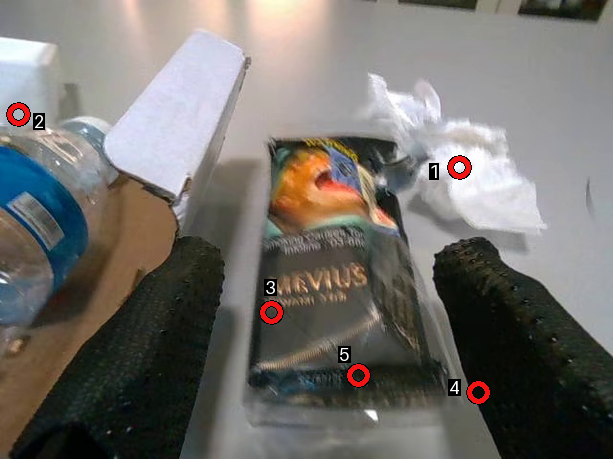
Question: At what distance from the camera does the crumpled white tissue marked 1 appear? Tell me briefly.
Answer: 15.1 centimeters from the camera.

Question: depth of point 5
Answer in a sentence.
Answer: That's 8.8 centimeters.

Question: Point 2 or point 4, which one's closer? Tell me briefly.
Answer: Point 4, it seems.

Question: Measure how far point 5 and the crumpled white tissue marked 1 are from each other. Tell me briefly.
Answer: About 9.7 centimeters, straight-line.

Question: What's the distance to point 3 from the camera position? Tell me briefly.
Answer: 9.9 centimeters, roughly.

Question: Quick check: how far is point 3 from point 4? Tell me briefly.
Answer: approx 5.0 centimeters

